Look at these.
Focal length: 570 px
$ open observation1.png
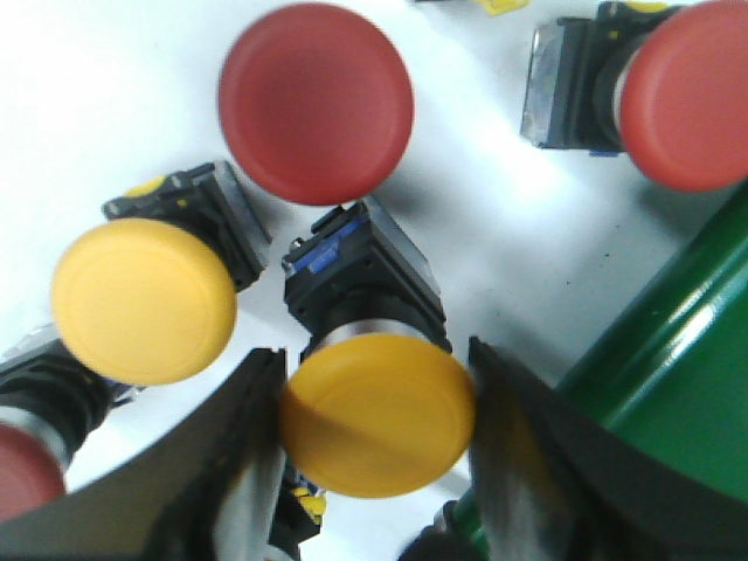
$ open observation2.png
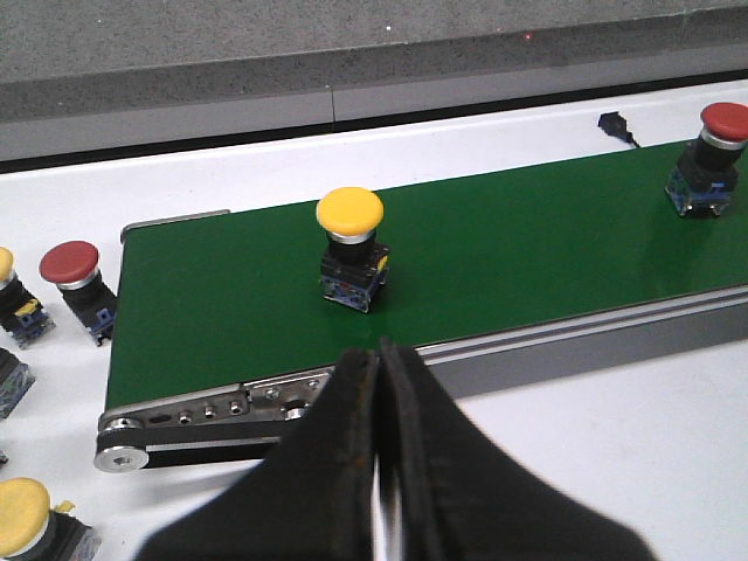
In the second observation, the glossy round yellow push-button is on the left.
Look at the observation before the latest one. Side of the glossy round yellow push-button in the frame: left.
